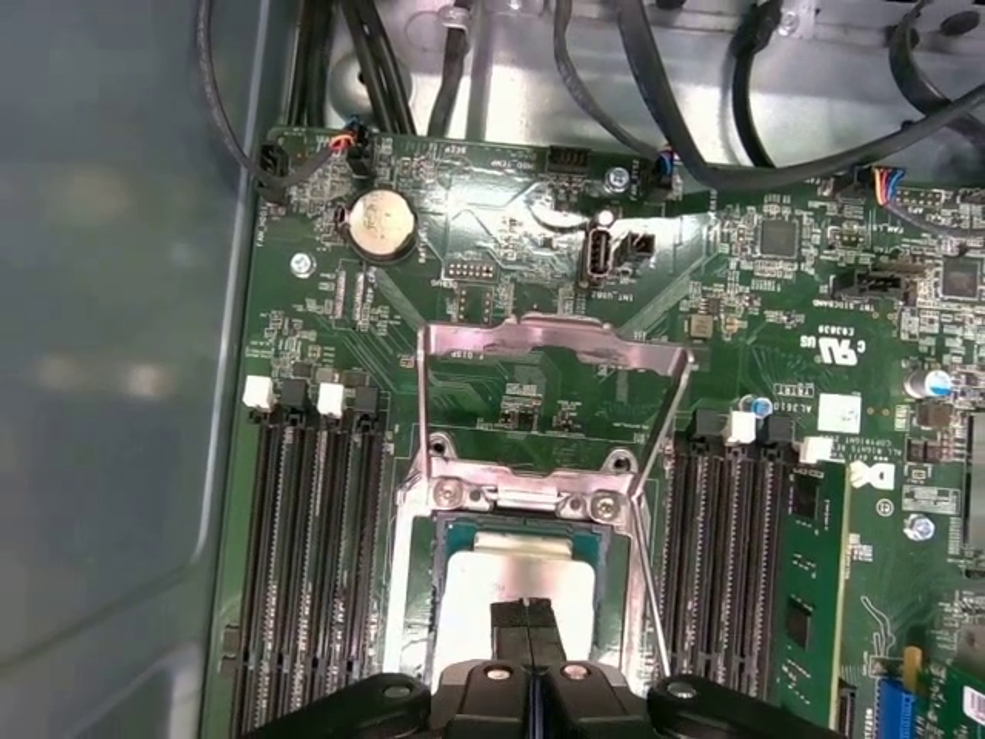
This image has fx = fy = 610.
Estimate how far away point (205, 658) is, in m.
0.18
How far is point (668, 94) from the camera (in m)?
0.14
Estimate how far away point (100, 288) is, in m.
0.12
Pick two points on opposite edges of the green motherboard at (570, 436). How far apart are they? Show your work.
True span ≈ 22.5 cm
Opposite edges: (234, 436), (971, 436)
Span in pixels = 971 - 234 = 737 px
